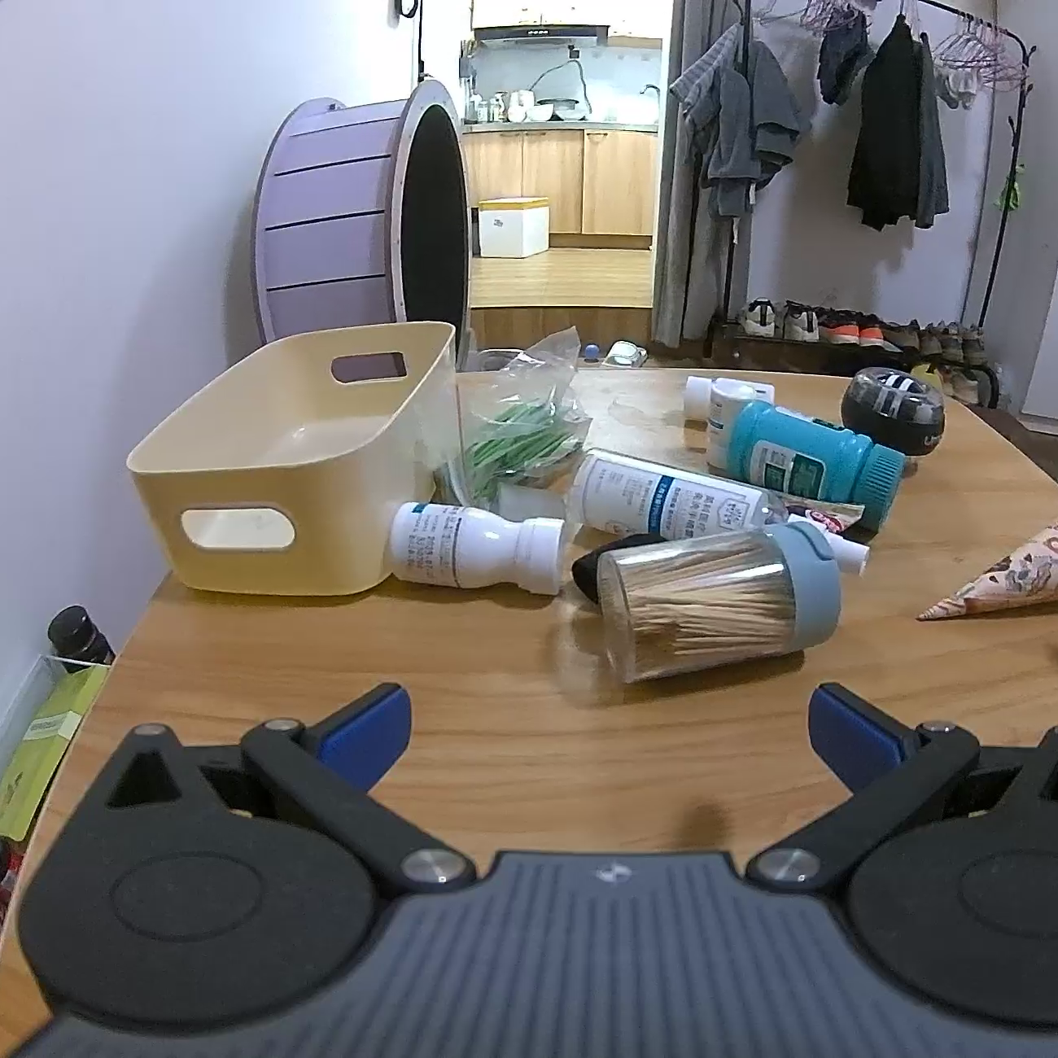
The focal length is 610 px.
How wide do my fingers need to spread to hold the small white bottle at [473, 553]?
1) 4.9 centimetres
2) 7.3 centimetres
3) 3.2 centimetres
3
Estimate the real-world distance between the empty cream basket at [351, 504] and the small white bottle at [473, 553].
1) 2.6 centimetres
2) 21.8 centimetres
3) 10.7 centimetres
4) 5.3 centimetres
4
How far from the toothpick jar at [717, 603] is the black gyro ball at [896, 406]?
1) 22.7 centimetres
2) 10.7 centimetres
3) 2.4 centimetres
4) 5.1 centimetres
1
Can you measure the spray bottle at [668, 496] to the teal bottle at [806, 455]?
1) 8.8 centimetres
2) 5.8 centimetres
1
